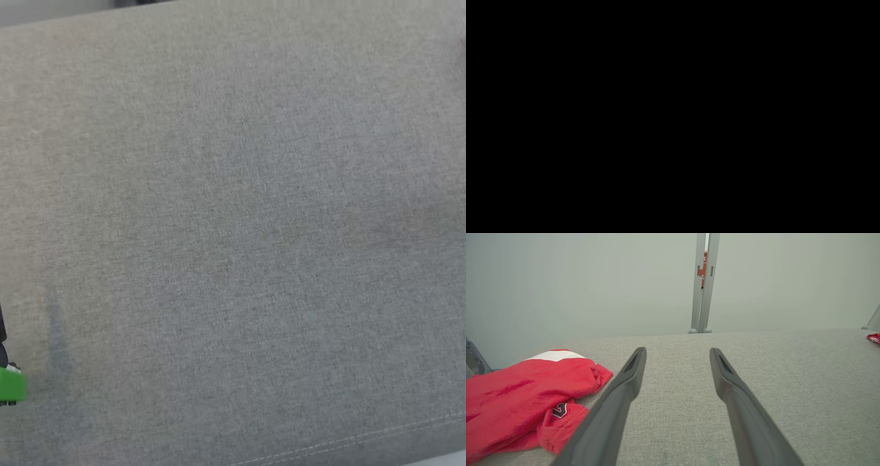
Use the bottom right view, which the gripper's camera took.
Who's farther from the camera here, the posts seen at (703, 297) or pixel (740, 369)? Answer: posts seen at (703, 297)
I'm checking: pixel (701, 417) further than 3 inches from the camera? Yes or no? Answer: Yes
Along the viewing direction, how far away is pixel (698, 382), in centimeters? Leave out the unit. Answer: 24.7
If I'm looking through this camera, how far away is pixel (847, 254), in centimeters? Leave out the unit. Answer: 62.0
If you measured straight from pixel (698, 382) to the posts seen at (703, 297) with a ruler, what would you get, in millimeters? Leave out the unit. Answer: 495
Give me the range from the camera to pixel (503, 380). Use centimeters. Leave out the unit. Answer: 21.1
